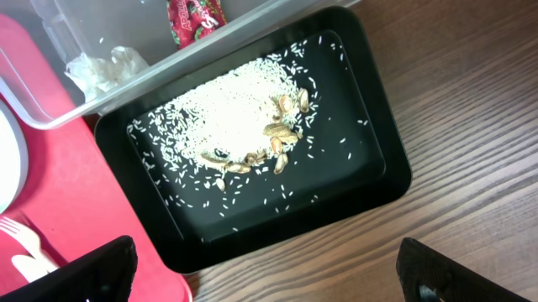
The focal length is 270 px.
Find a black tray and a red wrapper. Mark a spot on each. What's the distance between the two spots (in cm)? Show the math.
Black tray: at (356, 184), depth ≈ 29.7 cm
Red wrapper: at (197, 18), depth ≈ 26.0 cm
Difference in the image plane ≈ 23.2 cm
Depth difference = 29.7 - 26.0 = 3.7 cm
Straight-line distance = √(difference in the image plane² + depth difference²) = √(23.2² + 3.7²) = 23.5 cm
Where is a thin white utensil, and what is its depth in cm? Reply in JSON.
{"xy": [15, 229], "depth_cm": 33.5}
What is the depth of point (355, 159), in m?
0.291
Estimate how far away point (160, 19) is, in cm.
27.1
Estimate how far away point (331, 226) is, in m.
0.311
